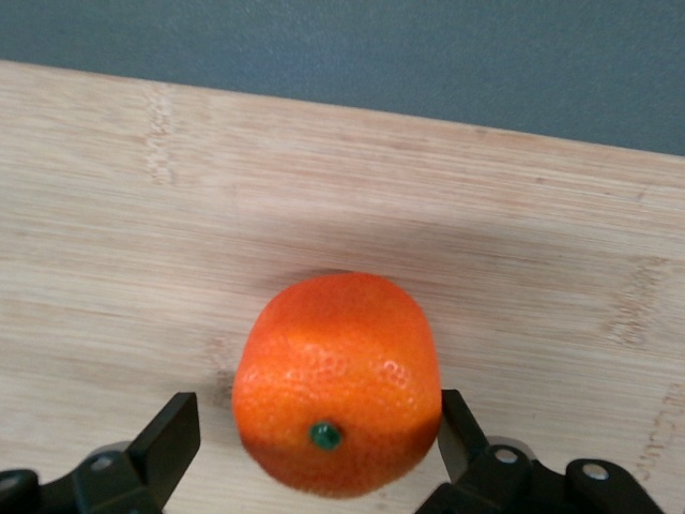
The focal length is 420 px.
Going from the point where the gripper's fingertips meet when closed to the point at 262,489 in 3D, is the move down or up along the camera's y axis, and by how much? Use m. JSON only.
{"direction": "down", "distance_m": 0.046}

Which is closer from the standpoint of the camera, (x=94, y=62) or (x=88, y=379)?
(x=94, y=62)

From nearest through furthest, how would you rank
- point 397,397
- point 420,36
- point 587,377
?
point 397,397 → point 420,36 → point 587,377

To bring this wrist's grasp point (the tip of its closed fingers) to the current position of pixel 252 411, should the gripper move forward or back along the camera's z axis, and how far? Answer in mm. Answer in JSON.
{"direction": "back", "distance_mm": 45}

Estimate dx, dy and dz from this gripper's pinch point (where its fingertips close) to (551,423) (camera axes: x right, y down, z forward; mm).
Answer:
(98, 6, 10)

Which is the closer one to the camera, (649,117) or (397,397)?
(397,397)

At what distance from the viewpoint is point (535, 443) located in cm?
17.8

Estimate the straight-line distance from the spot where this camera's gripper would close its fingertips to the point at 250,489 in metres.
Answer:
0.066

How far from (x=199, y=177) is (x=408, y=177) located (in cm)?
7.5

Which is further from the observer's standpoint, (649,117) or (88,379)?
(88,379)

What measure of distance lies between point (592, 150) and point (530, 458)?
102mm

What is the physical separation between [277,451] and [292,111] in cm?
10.8

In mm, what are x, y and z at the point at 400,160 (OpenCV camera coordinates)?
(19, -35, 144)

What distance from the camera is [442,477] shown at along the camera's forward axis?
7.34 inches

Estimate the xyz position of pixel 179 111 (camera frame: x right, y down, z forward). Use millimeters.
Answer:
(-58, -52, 144)

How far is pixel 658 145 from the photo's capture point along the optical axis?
0.151 m

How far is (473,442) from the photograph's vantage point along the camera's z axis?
11.5 centimetres

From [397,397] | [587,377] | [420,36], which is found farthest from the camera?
[587,377]

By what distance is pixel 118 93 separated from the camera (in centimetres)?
14.3

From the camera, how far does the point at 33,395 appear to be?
0.186 meters

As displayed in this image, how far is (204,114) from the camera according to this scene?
0.143m

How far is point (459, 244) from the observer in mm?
152

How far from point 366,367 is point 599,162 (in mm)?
107

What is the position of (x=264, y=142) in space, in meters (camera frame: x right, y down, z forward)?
(-0.028, -0.042, 0.145)

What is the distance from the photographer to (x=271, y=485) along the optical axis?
7.66 inches

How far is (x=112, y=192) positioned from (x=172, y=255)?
31mm
